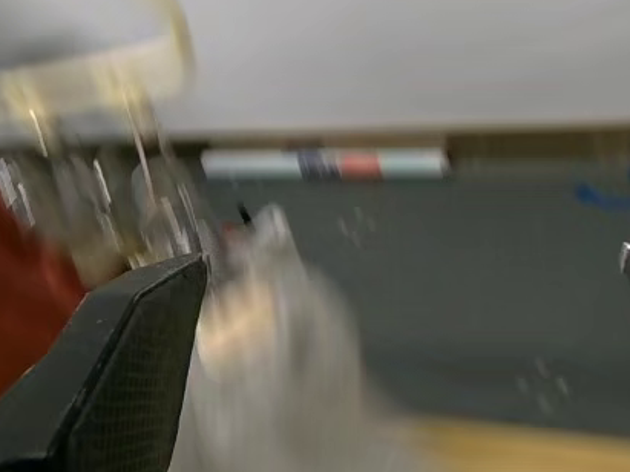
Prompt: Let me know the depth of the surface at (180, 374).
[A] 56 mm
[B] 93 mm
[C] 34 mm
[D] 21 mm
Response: B

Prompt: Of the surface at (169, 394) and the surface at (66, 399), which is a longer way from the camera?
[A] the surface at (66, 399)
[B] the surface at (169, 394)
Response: B

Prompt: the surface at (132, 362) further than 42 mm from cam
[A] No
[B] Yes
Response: B

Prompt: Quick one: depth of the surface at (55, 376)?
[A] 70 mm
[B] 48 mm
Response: A

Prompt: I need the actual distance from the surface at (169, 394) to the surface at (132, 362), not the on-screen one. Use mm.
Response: 17 mm

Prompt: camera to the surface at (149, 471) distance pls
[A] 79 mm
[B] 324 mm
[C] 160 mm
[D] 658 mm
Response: A

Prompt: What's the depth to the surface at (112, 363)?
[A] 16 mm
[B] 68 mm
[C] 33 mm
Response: B

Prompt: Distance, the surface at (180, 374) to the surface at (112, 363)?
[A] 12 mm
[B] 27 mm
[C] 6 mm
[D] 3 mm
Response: B

